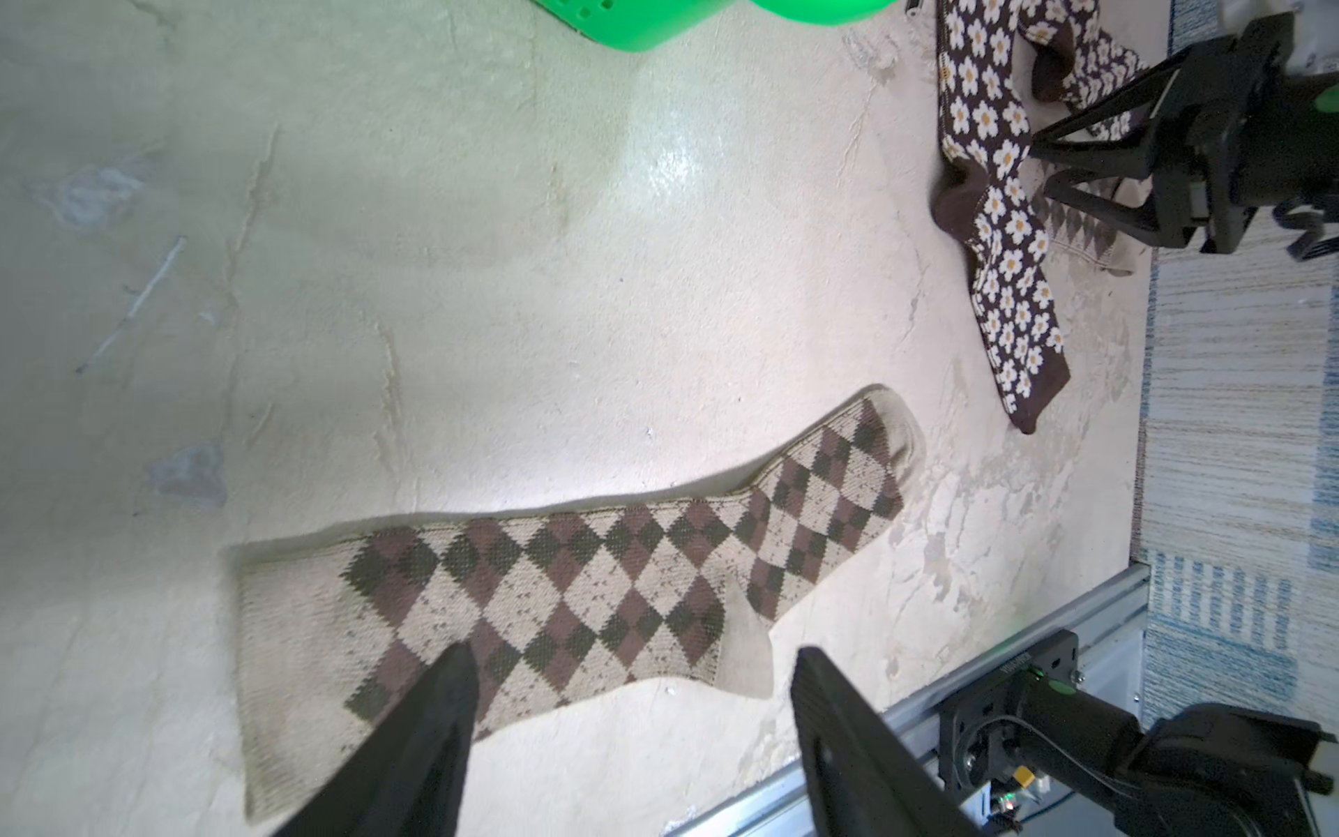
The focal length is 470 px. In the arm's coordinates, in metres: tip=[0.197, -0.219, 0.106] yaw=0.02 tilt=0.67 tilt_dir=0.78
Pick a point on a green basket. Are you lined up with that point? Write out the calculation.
Green basket: at (616, 27)
Spot straight below the gripper: (526, 547)
Gap right in the picture ≈ 0.024 m
Gap up in the picture ≈ 0.171 m
Picture right, in the arm's axes = (cos(yaw), sin(yaw)) = (cos(0.02), sin(0.02)) = (1.000, 0.020)
Picture up, in the arm's axes = (-sin(yaw), cos(yaw)) = (-0.020, 1.000)
Move = gap right × picture right + gap up × picture up = 0.024 × (1.000, 0.020) + 0.171 × (-0.020, 1.000) = (0.021, 0.171) m
Goal = tip + move = (0.197, -0.219) + (0.021, 0.171) = (0.218, -0.048) m
Length of the move = √(0.021² + 0.171²) = 0.172 m
Lined up (within 0.02 m)? 0.172 ≥ 0.02, so no
